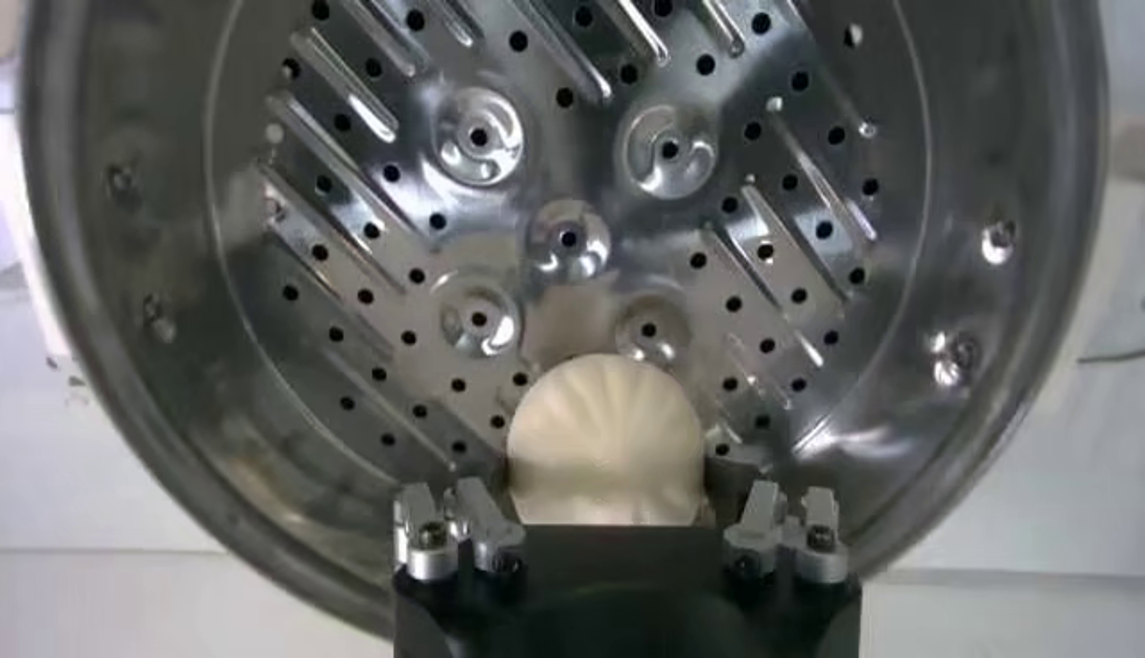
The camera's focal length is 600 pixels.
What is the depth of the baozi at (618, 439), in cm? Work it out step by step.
True size ≈ 8.0 cm
Endpoints: (507, 439), (705, 439)
Size in pixels = 705 − 507 = 198 px
Distance = focal length × true size ÷ size in pixels = 600 × 8.0 ÷ 198 = 24.2 cm
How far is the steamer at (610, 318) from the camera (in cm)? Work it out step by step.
True size ≈ 30.1 cm
Endpoints: (61, 318), (1072, 318)
Size in pixels = 1072 − 61 = 1011 px
Distance = focal length × true size ÷ size in pixels = 600 × 30.1 ÷ 1011 = 17.9 cm
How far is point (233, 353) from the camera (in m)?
0.24
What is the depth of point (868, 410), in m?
0.24
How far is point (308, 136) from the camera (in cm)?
22.5
